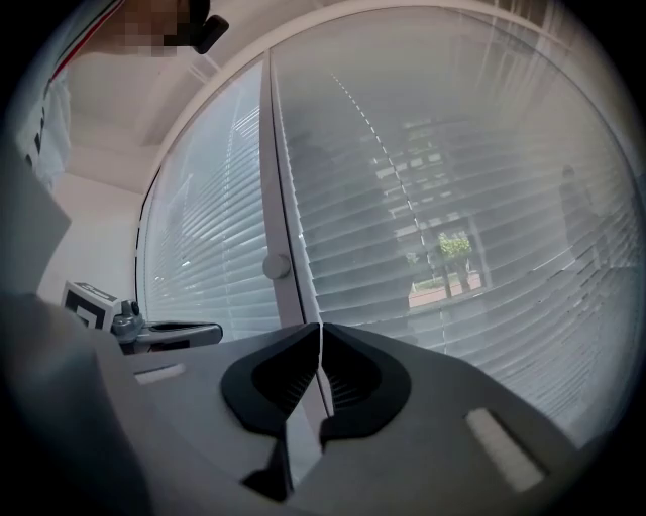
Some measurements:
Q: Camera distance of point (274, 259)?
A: 7.5 inches
